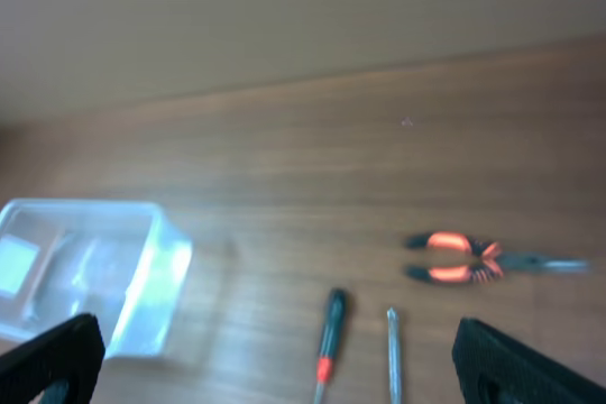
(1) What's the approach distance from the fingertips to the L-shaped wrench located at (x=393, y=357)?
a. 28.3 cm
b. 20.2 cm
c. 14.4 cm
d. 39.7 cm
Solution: b
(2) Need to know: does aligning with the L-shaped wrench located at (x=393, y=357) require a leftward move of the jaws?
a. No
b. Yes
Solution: a
